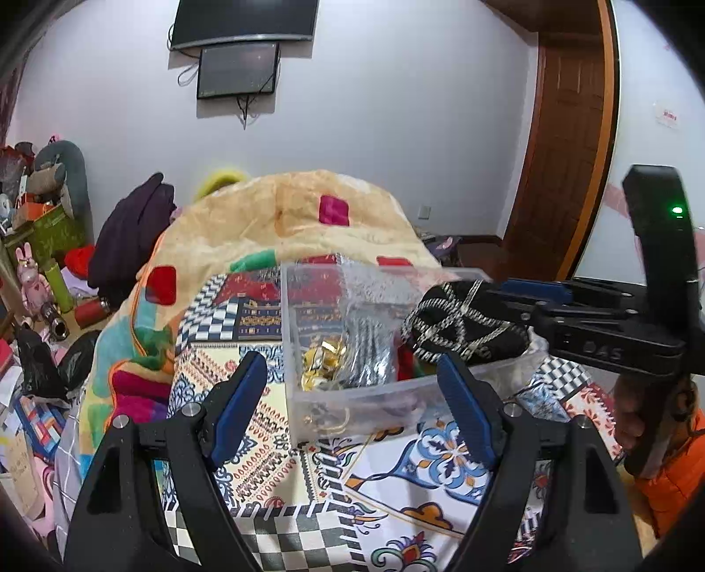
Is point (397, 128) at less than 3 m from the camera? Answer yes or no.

Yes

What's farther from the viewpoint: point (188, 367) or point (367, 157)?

Point (367, 157)

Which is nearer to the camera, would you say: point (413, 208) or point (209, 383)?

Point (209, 383)

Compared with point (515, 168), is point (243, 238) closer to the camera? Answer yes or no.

Yes

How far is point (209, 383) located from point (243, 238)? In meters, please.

0.46 m

